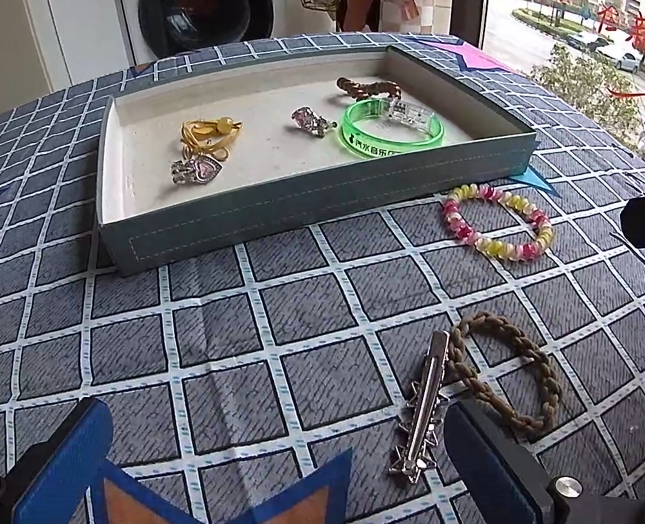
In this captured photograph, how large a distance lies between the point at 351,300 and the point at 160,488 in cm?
11.7

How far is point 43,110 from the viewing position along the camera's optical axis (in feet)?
1.30

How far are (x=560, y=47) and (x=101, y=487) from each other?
4421 mm

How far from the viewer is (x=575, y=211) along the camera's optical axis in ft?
0.81

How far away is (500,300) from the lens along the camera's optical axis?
0.618 feet

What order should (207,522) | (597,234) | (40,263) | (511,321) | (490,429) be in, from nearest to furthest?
(490,429) → (207,522) → (511,321) → (40,263) → (597,234)

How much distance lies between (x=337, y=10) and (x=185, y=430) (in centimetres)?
143.3

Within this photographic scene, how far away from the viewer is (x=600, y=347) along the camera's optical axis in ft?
0.55

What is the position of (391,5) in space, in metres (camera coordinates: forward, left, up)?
(1.017, -0.228, 0.778)

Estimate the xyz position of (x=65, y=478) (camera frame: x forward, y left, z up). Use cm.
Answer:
(6.8, 5.9, -5.0)

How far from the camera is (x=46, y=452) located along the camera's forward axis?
67mm

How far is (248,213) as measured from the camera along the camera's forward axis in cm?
20.2

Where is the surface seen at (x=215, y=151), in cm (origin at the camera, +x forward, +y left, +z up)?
(26.6, 7.4, 7.9)

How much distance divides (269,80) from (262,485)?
349 millimetres

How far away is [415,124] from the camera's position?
0.30 metres

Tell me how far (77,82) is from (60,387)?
5.013 feet

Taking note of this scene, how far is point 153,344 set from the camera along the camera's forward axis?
0.17m

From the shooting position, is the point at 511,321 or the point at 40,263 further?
the point at 40,263

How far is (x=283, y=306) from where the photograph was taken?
18.3 centimetres

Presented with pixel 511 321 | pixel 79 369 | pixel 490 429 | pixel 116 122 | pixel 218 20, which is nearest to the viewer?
pixel 490 429

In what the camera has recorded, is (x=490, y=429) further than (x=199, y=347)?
No

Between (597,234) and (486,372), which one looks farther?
(597,234)

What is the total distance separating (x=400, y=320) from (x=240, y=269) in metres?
0.09
